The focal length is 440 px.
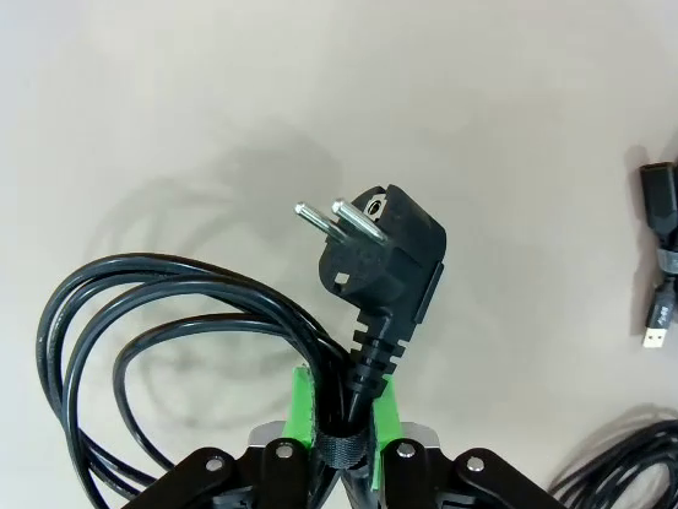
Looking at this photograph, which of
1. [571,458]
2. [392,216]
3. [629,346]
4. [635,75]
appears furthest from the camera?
[571,458]

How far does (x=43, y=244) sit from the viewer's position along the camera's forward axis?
195mm

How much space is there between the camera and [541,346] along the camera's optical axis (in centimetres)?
20.1

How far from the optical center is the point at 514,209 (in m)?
0.182

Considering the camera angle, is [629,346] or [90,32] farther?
[629,346]

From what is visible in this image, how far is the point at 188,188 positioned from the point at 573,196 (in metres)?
0.171

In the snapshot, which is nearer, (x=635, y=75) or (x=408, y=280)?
(x=408, y=280)

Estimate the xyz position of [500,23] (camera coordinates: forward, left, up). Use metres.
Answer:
(0.159, -0.067, 0.096)

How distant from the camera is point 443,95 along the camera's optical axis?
0.556 ft

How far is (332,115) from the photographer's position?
17.4 centimetres

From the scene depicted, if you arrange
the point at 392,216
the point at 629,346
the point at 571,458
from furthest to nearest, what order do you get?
the point at 571,458 > the point at 629,346 > the point at 392,216

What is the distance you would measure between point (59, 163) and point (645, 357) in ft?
1.063

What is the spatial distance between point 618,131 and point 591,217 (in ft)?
0.139

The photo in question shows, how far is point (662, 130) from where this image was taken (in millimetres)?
167

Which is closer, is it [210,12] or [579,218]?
[210,12]

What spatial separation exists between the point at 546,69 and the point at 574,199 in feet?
0.193

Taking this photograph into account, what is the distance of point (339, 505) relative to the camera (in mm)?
236

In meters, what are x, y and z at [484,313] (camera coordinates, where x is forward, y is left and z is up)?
(0.197, -0.068, -0.027)

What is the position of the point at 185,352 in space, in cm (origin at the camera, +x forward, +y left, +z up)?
(20.9, 7.7, -4.9)

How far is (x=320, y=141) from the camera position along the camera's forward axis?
0.177 metres

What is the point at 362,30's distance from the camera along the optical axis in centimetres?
16.3

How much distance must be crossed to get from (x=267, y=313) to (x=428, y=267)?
0.055 meters

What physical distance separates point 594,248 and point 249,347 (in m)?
0.172
